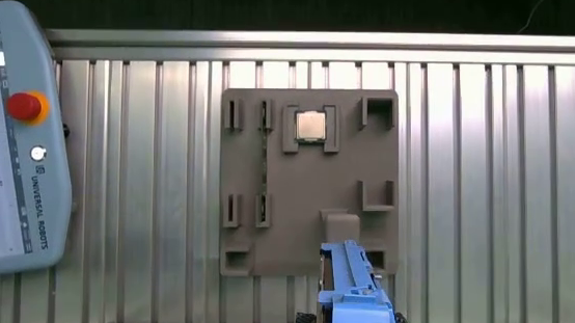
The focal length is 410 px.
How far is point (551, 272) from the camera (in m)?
0.492
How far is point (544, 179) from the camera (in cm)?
49.6
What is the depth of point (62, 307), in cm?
46.9
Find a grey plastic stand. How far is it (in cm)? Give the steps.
Location: (310, 155)
Opposite edges: (309, 90), (309, 273)
Apparent size = 273 - 90 = 183 px
Real size ≈ 21.2 cm
Depth = focal length * real size / apparent size = 410 * 21.2 / 183 = 47.5 cm
